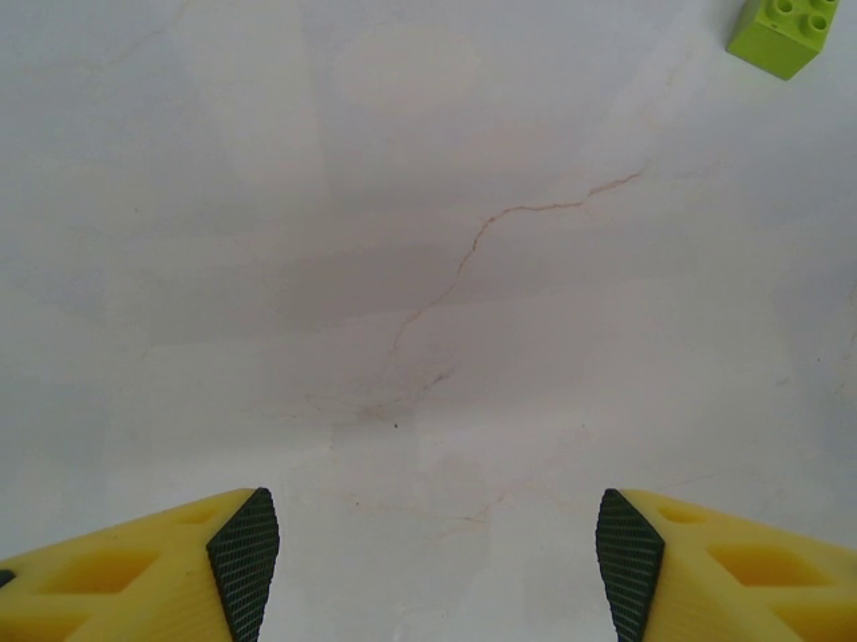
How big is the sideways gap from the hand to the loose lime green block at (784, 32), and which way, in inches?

right 5.8 in

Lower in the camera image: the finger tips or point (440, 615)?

point (440, 615)

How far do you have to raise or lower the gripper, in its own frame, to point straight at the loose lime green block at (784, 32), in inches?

up 3.4 in

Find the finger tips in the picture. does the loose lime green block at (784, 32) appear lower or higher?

higher

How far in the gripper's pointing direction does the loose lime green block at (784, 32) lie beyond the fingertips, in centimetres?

about 18.2 cm

